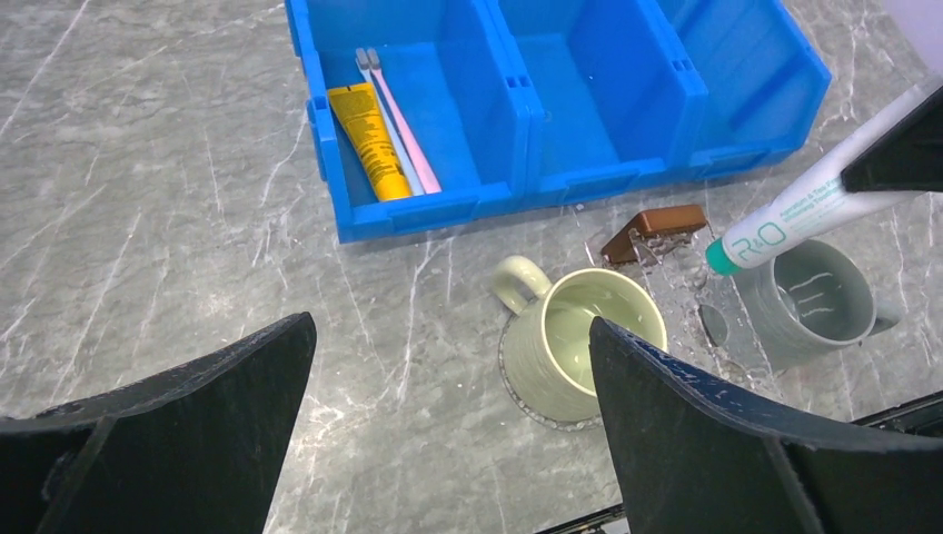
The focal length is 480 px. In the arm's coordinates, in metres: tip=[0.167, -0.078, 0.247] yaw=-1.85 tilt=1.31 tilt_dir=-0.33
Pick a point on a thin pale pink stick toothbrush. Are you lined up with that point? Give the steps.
Thin pale pink stick toothbrush: pixel (427, 177)
Going straight down, the gripper lands at: (398, 419)
Error right in the image ≈ 0.010 m
Error up in the image ≈ 0.209 m
Image right, in the arm's axes = (cos(yaw), sin(yaw)) = (cos(-1.85), sin(-1.85)) = (-0.276, -0.961)
Image up, in the arm's axes = (-sin(yaw), cos(yaw)) = (0.961, -0.276)
Move = error right × image right + error up × image up = 0.010 × (-0.276, -0.961) + 0.209 × (0.961, -0.276) = (0.198, -0.067) m
Target = tip + move = (0.167, -0.078) + (0.198, -0.067) = (0.365, -0.145) m
Distance to move = √(0.198² + (-0.067)²) = 0.209 m
Lined up (within 0.02 m)? 0.209 ≥ 0.02, so no
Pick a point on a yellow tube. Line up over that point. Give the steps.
Yellow tube: pixel (355, 105)
Going straight down, the gripper lands at: (398, 419)
Error right in the image ≈ -0.062 m
Error up in the image ≈ 0.274 m
Image right, in the arm's axes = (cos(yaw), sin(yaw)) = (cos(-1.85), sin(-1.85)) = (-0.276, -0.961)
Image up, in the arm's axes = (-sin(yaw), cos(yaw)) = (0.961, -0.276)
Move = error right × image right + error up × image up = -0.062 × (-0.276, -0.961) + 0.274 × (0.961, -0.276) = (0.280, -0.016) m
Target = tip + move = (0.167, -0.078) + (0.280, -0.016) = (0.447, -0.094) m
Distance to move = √(0.280² + (-0.016)²) = 0.280 m
Lined up to begin with (within 0.02 m)? 0.280 ≥ 0.02, so no
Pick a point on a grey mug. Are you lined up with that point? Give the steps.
Grey mug: pixel (816, 312)
Going straight down, the gripper lands at: (398, 419)
Error right in the image ≈ 0.361 m
Error up in the image ≈ 0.099 m
Image right, in the arm's axes = (cos(yaw), sin(yaw)) = (cos(-1.85), sin(-1.85)) = (-0.276, -0.961)
Image up, in the arm's axes = (-sin(yaw), cos(yaw)) = (0.961, -0.276)
Move = error right × image right + error up × image up = 0.361 × (-0.276, -0.961) + 0.099 × (0.961, -0.276) = (-0.004, -0.374) m
Target = tip + move = (0.167, -0.078) + (-0.004, -0.374) = (0.163, -0.452) m
Distance to move = √((-0.004)² + (-0.374)²) = 0.374 m
Lined up (within 0.02 m)? 0.374 ≥ 0.02, so no
